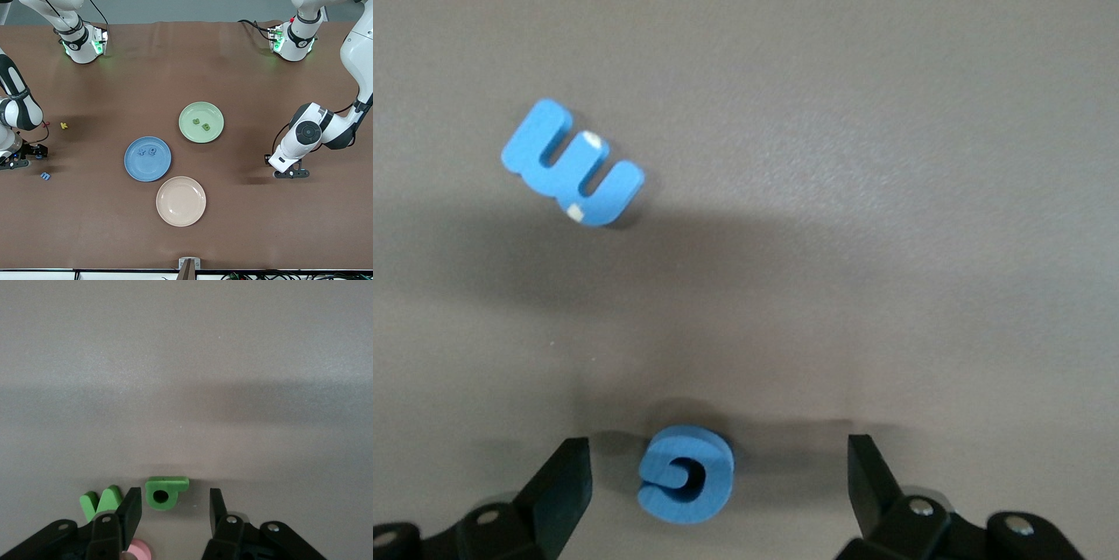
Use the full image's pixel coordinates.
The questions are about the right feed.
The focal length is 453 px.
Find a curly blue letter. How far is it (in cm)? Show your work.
Location: (684, 471)
Edge pixels: (684, 525), (688, 427)
Size in the image = √((688 - 684)² + (525 - 427)²) = 98 px
True size ≈ 3.3 cm
Depth = focal length · true size / size in the image = 453 · 3.3 / 98 = 15.3 cm
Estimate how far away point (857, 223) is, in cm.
14.5
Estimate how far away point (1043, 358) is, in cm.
15.4
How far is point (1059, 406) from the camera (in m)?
0.157
